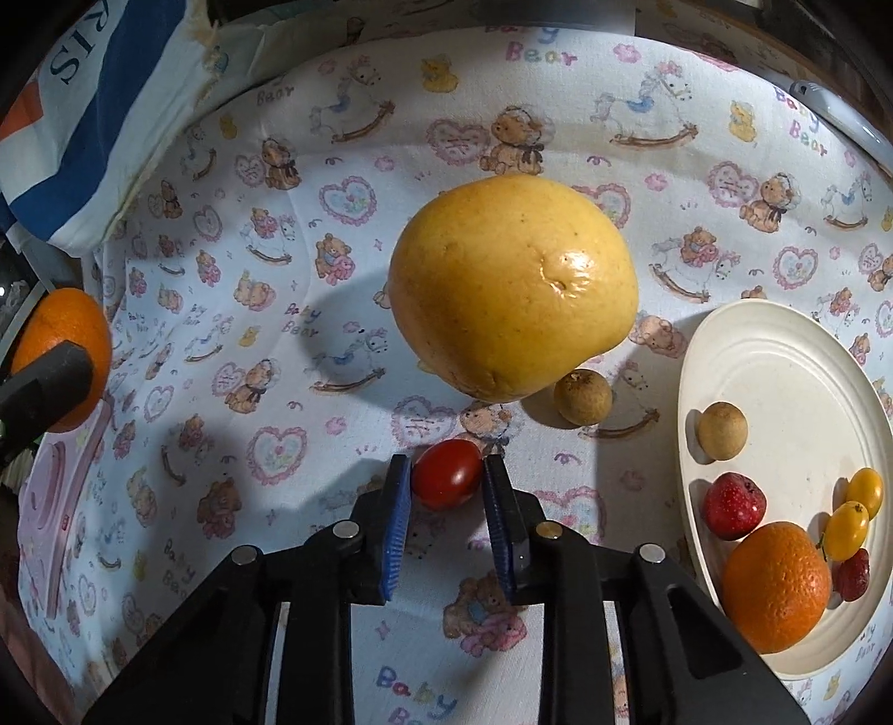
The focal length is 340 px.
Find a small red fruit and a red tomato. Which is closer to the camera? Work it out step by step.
Small red fruit: at (724, 502), depth ≈ 8.6 cm
Red tomato: at (447, 472), depth ≈ 11.5 cm
Compare the depths: 8.6 < 11.5
Closer to the camera: small red fruit
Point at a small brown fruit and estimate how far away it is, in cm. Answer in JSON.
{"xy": [584, 399], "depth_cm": 12.5}
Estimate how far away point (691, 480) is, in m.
0.106
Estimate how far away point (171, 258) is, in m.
0.225
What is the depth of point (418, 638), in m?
0.096
